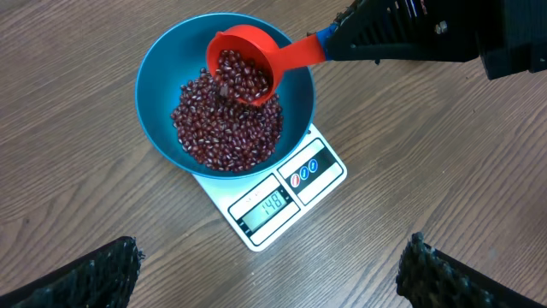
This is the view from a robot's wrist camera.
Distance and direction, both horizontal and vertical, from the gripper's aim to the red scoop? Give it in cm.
left 2.3 cm, up 5.8 cm
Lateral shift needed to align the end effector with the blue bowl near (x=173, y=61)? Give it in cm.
left 10.6 cm
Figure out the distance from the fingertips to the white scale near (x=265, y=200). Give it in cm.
~22.8 cm
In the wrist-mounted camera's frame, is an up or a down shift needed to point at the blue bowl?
up
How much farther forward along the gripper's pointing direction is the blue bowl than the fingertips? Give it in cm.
~23.3 cm
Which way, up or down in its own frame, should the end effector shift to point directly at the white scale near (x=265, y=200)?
down
